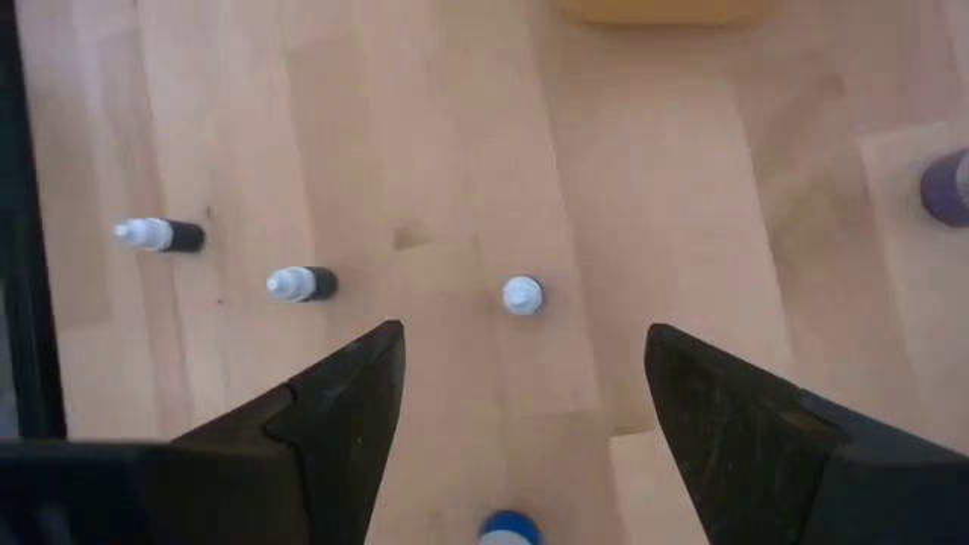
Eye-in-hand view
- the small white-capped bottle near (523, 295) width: 1.7 cm
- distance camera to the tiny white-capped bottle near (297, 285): 23.9 cm
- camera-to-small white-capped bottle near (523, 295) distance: 21.6 cm
